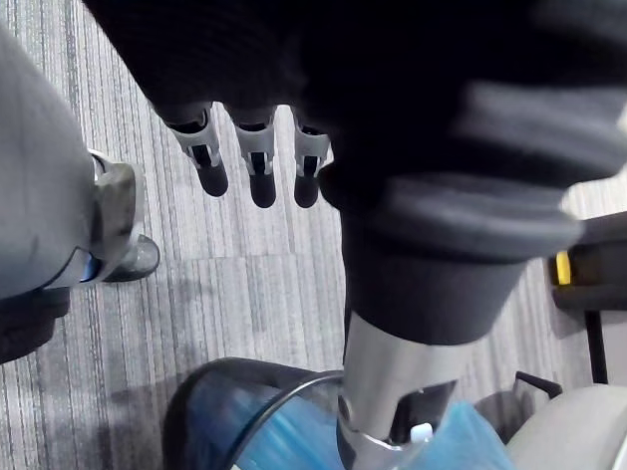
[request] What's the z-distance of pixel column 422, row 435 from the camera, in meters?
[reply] ~0.081 m
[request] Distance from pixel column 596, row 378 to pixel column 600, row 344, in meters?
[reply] ~0.149 m
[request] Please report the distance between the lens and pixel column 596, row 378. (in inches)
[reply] ~40.7 in
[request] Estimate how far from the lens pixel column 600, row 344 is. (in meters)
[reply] ~1.108 m
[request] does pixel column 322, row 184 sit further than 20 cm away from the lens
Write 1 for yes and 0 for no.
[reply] 0
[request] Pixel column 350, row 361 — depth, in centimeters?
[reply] ~8.0 cm
